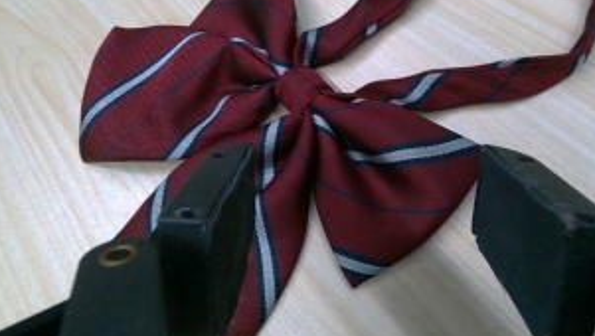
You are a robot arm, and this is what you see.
The point at x=530, y=85 lies at roughly 13.8 cm from the camera.
In the real scene, the point at x=354, y=2 and the point at x=530, y=85 are separated by 7.4 cm, point to point.
The real-world distance between the point at x=503, y=113 and the point at x=414, y=277 is approximately 6.2 cm.
